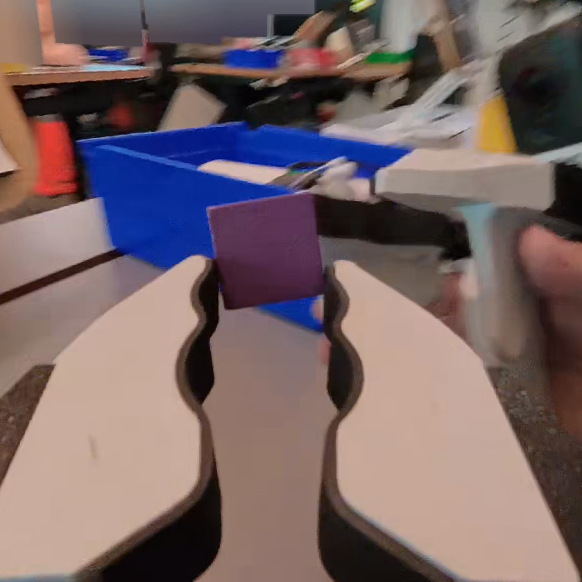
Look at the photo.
Question: How far back from the lens is the point at <452, 220>? A rough figure will do.
Answer: About 0.22 meters

Question: How far back from the lens is the point at <353, 330>? A rough figure will do.
Answer: About 0.10 meters

Question: How far back from the lens is the point at <252, 110>? A rough figure will do.
Answer: About 3.59 meters

